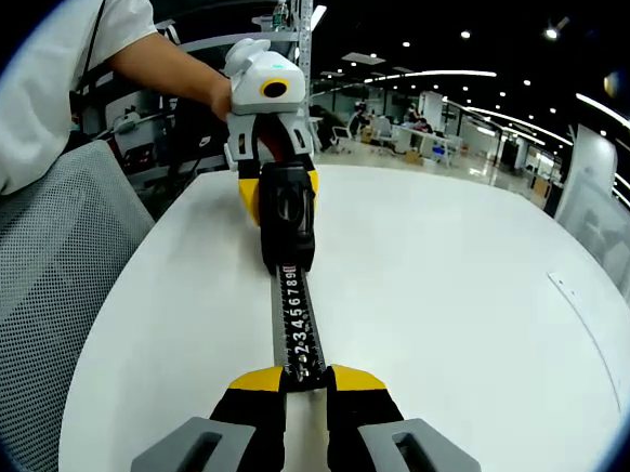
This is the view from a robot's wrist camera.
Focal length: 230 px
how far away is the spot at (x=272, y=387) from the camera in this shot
It's 7.6 centimeters away.
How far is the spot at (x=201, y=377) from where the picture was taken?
It's roughly 11.4 centimeters from the lens.
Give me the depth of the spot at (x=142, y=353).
Looks like 11.7 centimeters.
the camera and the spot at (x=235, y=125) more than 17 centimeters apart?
Yes
